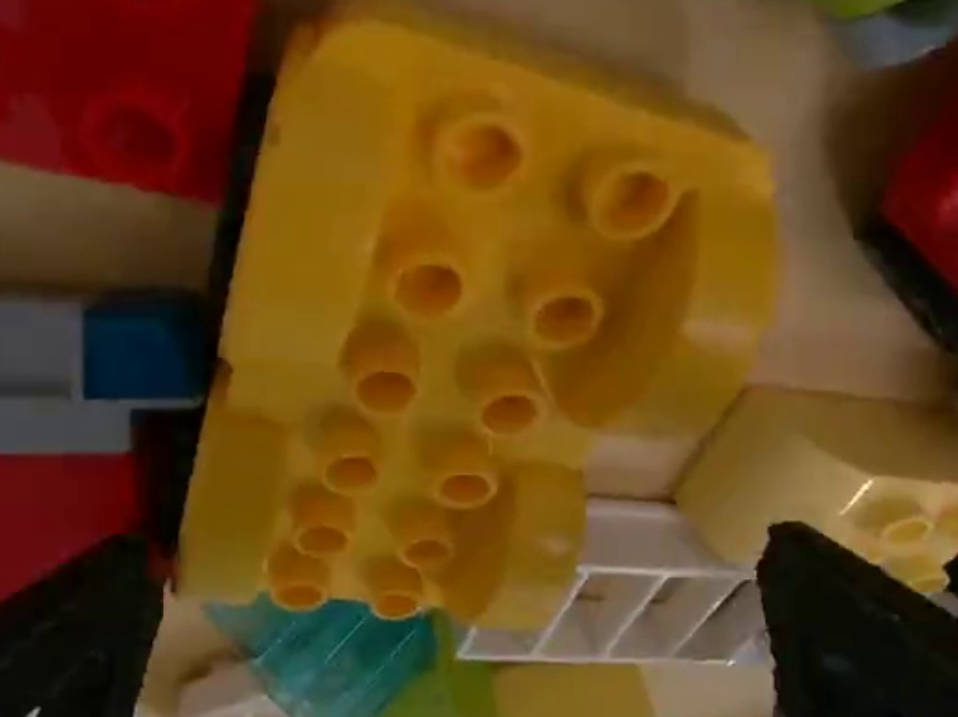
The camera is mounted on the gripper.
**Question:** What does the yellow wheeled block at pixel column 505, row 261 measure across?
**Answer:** 5.8 cm

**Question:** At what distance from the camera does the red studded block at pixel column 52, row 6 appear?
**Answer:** 6.0 cm

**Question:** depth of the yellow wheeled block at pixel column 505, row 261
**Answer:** 8.0 cm

